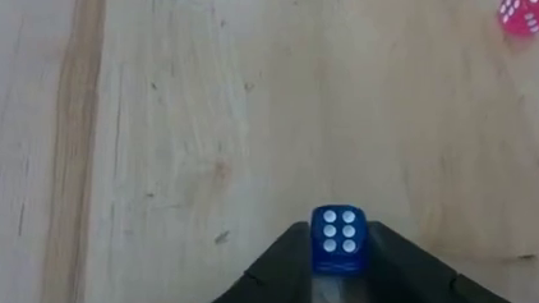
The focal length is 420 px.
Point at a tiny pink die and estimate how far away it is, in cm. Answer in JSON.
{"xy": [526, 8], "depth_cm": 14.1}
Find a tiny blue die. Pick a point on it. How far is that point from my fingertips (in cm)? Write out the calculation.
Where the fingertips would meet: at (339, 237), depth ≈ 11.0 cm
Tiny blue die: at (339, 238), depth ≈ 10.1 cm
Forward = object depth - fingertip depth = 10.1 - 11.0 = -0.9 cm
Right of the fingertips ≈ -0.1 cm
Down from the fingertips ≈ -0.1 cm
Total distance = sqrt(forward^2 + right^2 + down^2) = sqrt((-0.9)^2 + (-0.1)^2 + (-0.1)^2) = 0.9 cm
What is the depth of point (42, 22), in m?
0.129
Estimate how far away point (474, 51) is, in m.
0.143
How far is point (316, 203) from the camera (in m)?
0.115
